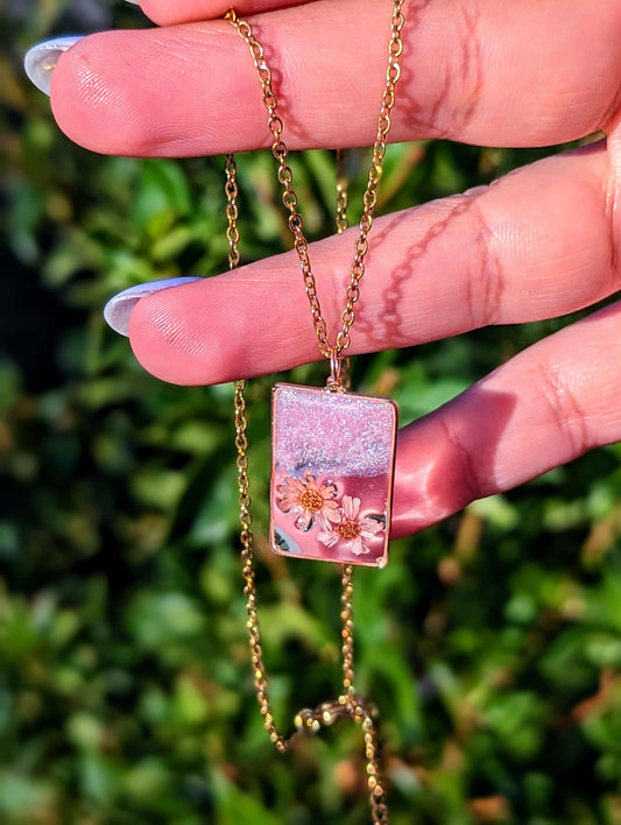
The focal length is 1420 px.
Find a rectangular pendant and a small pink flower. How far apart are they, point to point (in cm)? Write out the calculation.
Rectangular pendant: at (332, 474), depth ≈ 19.6 cm
Small pink flower: at (352, 528), depth ≈ 19.6 cm
Difference in the image plane ≈ 0.8 cm
Depth difference = 19.6 - 19.6 = 0.0 cm
Distance = √(difference in the image plane² + depth difference²) = √(0.8² + 0.0²) = 0.8 cm
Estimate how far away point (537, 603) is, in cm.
23.2
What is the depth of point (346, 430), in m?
0.194
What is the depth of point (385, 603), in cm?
22.6
